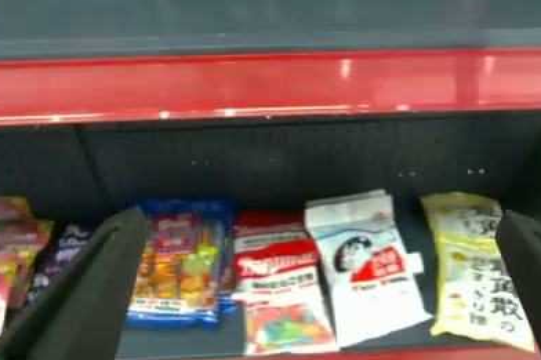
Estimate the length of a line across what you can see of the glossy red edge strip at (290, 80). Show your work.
Physical size ~ 4.0 cm
Endpoints: (290, 54), (292, 115)
Apparent size = sqrt((292 - 290)**2 + (115 - 54)**2) = 61 px
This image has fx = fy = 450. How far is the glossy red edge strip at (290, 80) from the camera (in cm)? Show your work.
Depth = focal length * physical size / apparent size = 450 * 4.0 / 61 = 29.5 cm
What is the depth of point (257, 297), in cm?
63.2
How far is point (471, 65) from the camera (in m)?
0.308
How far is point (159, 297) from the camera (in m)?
0.631
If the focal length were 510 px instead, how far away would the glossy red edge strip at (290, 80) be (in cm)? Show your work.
Depth = focal length * physical size / apparent size = 510 * 4.0 / 61 = 33.4 cm
